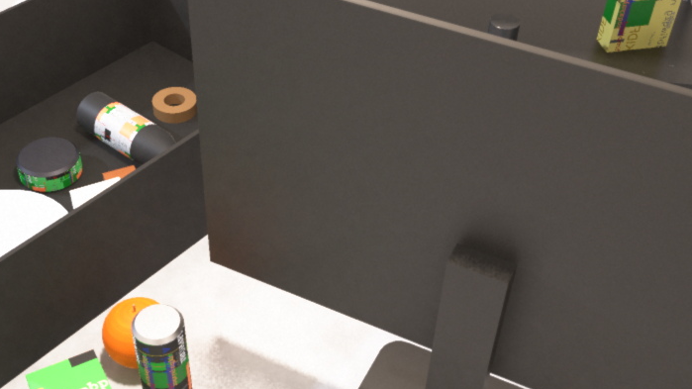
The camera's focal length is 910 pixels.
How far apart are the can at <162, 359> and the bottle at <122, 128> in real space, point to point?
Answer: 453 mm
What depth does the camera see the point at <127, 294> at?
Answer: 1108 mm
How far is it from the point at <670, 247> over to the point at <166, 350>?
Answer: 484 mm
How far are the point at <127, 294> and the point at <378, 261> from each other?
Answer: 391 mm
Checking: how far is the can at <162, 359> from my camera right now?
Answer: 908 mm
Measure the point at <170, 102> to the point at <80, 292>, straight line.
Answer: 438 mm
